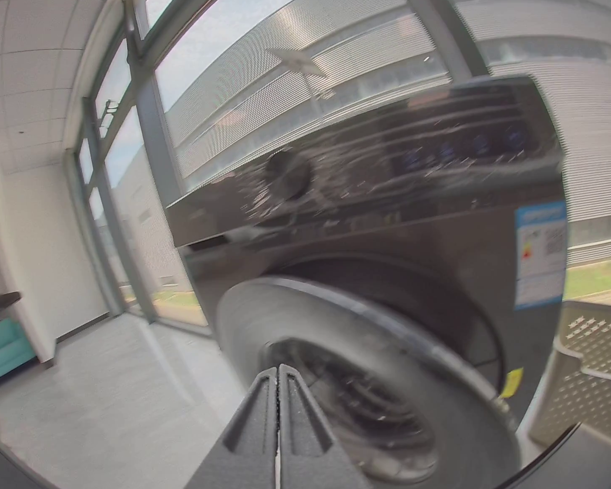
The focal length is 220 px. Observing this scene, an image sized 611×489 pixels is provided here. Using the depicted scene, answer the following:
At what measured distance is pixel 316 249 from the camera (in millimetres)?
270

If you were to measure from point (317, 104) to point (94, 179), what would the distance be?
301.2cm

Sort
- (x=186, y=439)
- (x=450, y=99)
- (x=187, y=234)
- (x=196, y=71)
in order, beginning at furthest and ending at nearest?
(x=196, y=71)
(x=186, y=439)
(x=187, y=234)
(x=450, y=99)

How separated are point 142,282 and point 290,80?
8.060 feet

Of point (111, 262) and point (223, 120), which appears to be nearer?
point (223, 120)

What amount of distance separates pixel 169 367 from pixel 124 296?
2491mm

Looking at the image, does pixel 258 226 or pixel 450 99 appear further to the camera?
pixel 258 226

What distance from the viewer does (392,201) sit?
0.212 meters

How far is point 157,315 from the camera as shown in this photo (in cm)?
211.1

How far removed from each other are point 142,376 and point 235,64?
200.5cm

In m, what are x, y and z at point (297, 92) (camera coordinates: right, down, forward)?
(-0.019, -0.602, 0.771)

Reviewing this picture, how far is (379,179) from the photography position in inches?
8.26

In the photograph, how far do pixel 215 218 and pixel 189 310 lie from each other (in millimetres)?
1753

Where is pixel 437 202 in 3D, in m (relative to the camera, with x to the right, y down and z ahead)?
(0.128, -0.041, 0.195)

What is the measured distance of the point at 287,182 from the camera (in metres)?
0.251

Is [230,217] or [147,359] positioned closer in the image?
[230,217]

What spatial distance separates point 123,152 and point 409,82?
2.359 m

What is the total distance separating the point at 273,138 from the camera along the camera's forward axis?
0.868 meters

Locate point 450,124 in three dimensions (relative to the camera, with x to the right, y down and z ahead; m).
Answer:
(0.138, -0.111, 0.172)

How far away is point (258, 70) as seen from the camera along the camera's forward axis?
0.804m

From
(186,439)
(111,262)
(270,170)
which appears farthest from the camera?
(111,262)

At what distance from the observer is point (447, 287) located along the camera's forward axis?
0.219 m

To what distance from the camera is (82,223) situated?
2.522m
